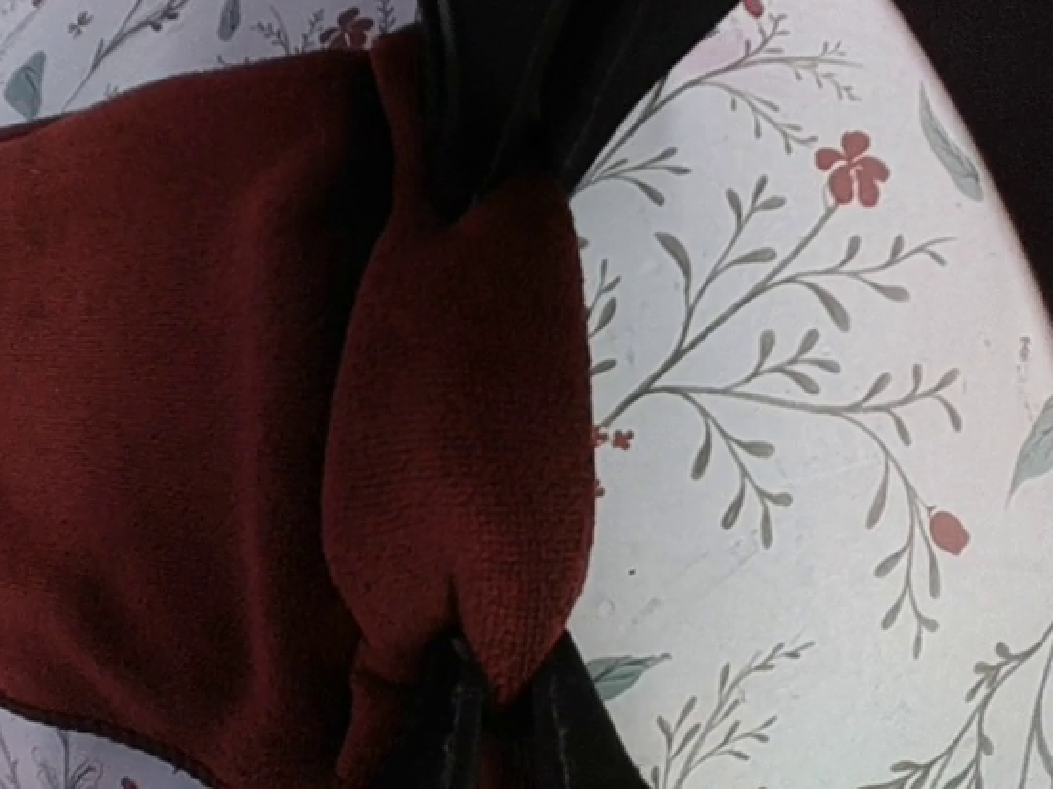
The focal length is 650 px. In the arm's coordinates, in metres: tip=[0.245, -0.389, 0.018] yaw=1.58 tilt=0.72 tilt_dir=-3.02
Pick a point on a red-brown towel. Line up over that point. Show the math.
Red-brown towel: at (244, 429)
Where the gripper would land: (505, 650)
Gap right in the image ≈ -0.049 m
Gap up in the image ≈ 0.035 m
Image right, in the arm's axes = (cos(yaw), sin(yaw)) = (cos(1.58), sin(1.58)) = (-0.009, 1.000)
Image up, in the arm's axes = (-sin(yaw), cos(yaw)) = (-1.000, -0.009)
Move = gap right · image right + gap up · image up = -0.049 · (-0.009, 1.000) + 0.035 · (-1.000, -0.009) = (-0.035, -0.049) m
Goal = tip + move = (0.245, -0.389) + (-0.035, -0.049) = (0.210, -0.438) m
Length of the move = √((-0.035)² + (-0.049)²) = 0.060 m
Lined up before moving (within 0.02 m)? 0.060 ≥ 0.02, so no
